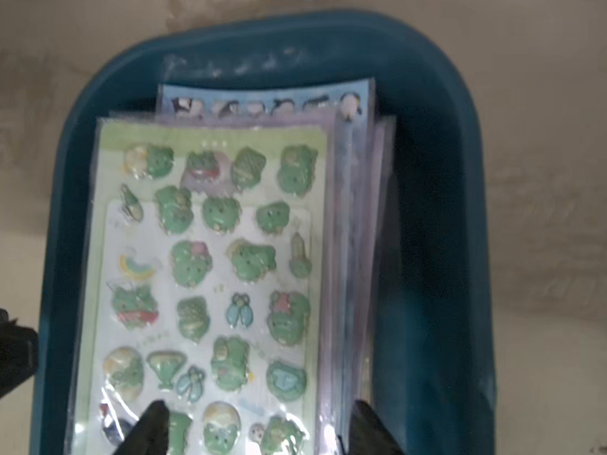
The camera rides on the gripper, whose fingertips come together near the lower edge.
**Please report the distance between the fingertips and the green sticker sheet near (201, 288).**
~7.0 cm.

